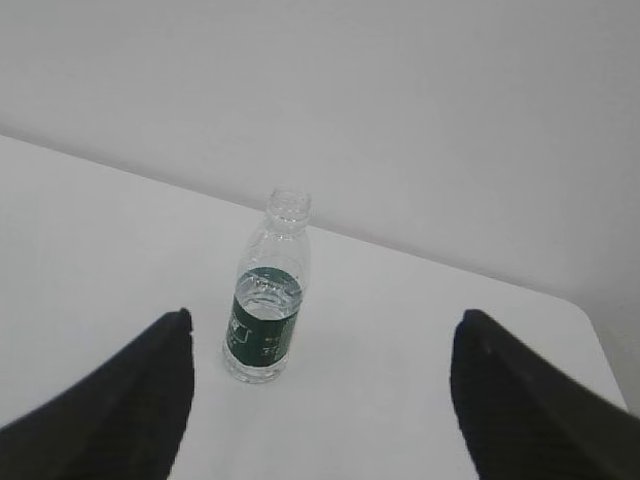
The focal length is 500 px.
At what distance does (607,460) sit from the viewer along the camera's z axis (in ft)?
0.208

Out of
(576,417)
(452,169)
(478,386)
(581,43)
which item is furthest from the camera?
(452,169)

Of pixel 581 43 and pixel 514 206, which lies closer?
pixel 581 43

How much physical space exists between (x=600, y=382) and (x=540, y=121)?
0.286 metres

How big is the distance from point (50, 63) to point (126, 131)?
11.0 centimetres

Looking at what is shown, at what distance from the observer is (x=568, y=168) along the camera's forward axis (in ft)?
1.870

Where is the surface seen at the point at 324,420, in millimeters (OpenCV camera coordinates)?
(4, 150, 426)

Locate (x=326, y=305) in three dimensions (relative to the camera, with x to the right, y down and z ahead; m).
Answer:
(0.007, 0.070, 0.542)

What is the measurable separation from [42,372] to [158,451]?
1.182 feet

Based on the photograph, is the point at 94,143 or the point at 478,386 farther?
the point at 94,143

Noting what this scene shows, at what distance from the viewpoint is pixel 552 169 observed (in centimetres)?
57.4

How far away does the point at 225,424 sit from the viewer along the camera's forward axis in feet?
1.321

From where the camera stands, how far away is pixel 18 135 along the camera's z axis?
66.8cm

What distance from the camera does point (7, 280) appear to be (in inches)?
18.35

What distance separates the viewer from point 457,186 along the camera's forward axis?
60.6cm

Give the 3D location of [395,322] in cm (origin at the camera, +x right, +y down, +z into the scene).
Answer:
(8.1, 8.9, 54.5)

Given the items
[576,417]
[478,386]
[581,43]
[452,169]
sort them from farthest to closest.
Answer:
[452,169] → [581,43] → [478,386] → [576,417]

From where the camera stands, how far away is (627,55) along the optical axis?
49.2 cm

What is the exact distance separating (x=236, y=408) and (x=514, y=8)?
1.469ft

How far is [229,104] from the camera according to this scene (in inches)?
23.35

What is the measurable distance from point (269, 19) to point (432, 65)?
17.9 centimetres

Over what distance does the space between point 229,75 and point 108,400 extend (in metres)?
0.540

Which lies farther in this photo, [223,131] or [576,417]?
[223,131]
